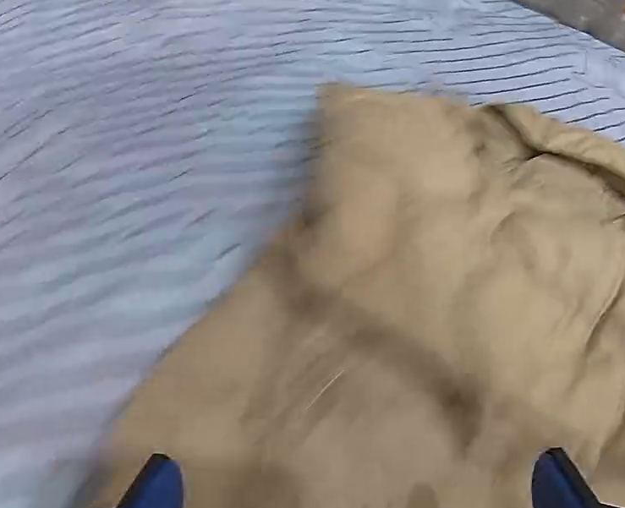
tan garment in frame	yes
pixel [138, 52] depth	40 centimeters
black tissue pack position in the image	not in this picture
